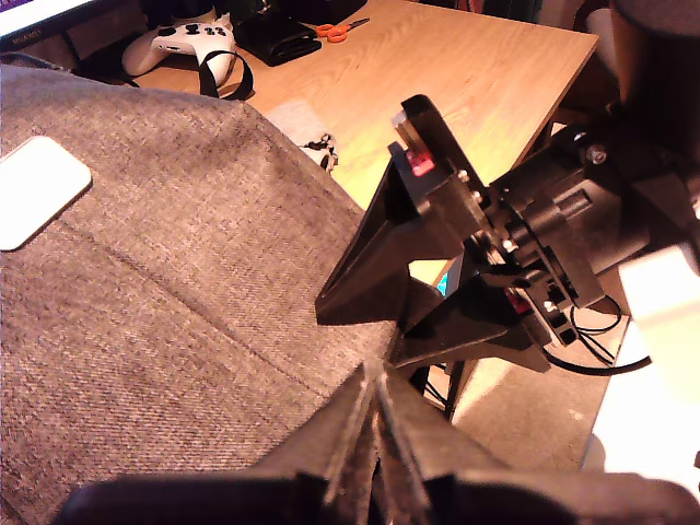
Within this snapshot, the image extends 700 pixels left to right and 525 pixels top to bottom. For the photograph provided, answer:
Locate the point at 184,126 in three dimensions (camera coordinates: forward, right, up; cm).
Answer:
(19.4, -6.8, 5.5)

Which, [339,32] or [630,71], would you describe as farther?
[339,32]

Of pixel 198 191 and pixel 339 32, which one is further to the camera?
pixel 339 32

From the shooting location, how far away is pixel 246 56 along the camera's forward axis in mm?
722

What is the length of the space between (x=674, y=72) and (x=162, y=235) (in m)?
0.184

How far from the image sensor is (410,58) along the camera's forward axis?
27.13 inches

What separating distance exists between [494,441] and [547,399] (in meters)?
0.189

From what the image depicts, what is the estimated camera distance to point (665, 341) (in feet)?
0.493

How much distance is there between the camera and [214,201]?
0.203 m

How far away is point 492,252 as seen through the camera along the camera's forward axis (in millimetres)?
219

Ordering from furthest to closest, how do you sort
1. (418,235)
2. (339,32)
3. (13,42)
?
(339,32)
(13,42)
(418,235)

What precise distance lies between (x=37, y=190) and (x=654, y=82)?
0.212m

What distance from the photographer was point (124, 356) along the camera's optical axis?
16.6 cm

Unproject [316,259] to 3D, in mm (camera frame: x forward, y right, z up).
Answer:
(232, -19, 4)

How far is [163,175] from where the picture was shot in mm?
192

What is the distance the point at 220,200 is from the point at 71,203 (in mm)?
53

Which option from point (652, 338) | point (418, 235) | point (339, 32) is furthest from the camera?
point (339, 32)

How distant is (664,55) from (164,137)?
0.570 ft

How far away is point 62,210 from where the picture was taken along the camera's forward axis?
0.174 metres

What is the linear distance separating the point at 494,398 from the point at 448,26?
0.924 m

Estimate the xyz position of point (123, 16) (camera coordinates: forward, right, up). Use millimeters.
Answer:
(721, -340, 365)

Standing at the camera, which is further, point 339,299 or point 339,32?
point 339,32

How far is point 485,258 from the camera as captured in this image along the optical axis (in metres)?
0.229
